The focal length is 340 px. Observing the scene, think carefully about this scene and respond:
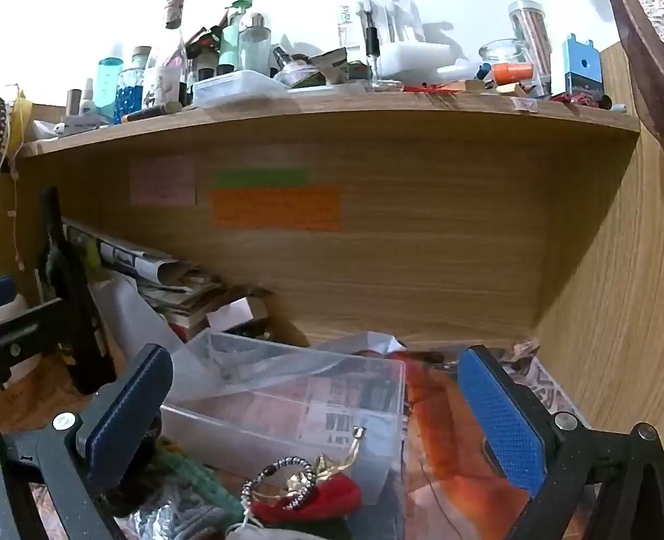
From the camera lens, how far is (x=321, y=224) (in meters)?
0.49

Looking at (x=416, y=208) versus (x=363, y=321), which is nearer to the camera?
(x=416, y=208)

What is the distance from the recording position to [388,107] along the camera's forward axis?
0.767 feet

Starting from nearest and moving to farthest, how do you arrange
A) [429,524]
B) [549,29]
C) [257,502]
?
[257,502]
[429,524]
[549,29]

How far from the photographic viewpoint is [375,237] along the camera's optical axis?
1.581 ft

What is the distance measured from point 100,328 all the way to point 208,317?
0.17 meters

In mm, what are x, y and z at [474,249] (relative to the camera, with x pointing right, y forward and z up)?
(206, 459, 28)

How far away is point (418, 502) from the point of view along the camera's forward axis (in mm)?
250

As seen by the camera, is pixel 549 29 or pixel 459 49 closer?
pixel 549 29

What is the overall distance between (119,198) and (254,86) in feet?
1.49

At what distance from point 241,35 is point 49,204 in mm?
330

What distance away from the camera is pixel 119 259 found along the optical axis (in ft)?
1.36

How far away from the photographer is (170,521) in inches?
6.91

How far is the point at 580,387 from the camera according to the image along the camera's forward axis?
29.9cm

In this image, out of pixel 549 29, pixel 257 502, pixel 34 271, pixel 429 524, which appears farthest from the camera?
pixel 34 271

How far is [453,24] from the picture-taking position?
1.280ft

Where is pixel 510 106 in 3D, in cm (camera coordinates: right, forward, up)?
(14.1, 21.5, 12.4)

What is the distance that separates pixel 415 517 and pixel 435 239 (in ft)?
1.17

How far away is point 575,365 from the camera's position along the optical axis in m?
0.32

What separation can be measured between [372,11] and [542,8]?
0.790ft

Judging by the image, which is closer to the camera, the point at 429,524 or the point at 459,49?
the point at 429,524

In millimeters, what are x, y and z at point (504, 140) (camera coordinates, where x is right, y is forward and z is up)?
(233, 387, 170)

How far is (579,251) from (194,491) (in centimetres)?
46.8
